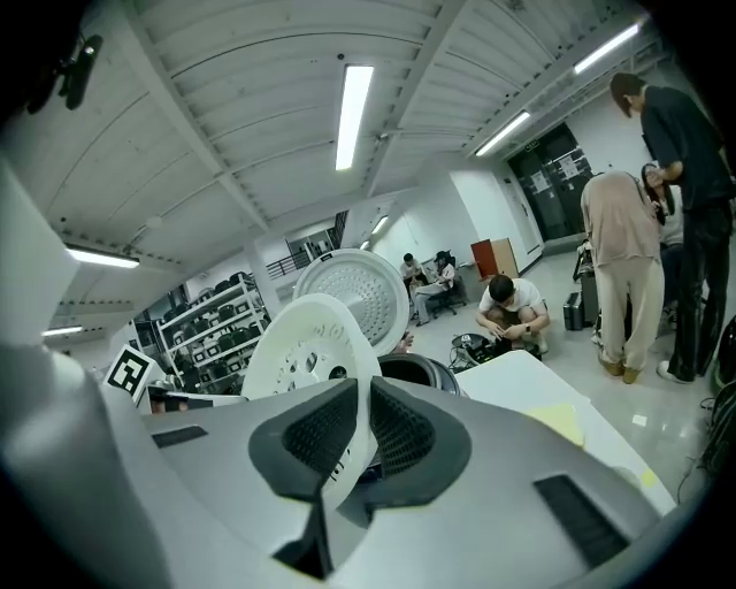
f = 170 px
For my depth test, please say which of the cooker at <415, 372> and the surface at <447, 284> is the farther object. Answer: The surface at <447, 284>.
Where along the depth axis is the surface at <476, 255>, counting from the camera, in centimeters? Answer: 271.6cm.
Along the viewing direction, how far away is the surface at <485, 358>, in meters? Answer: 1.354m.
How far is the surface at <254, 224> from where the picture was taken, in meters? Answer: 2.757m.
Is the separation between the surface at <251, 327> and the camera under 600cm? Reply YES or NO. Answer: YES.
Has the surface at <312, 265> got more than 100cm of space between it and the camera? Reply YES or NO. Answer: NO.
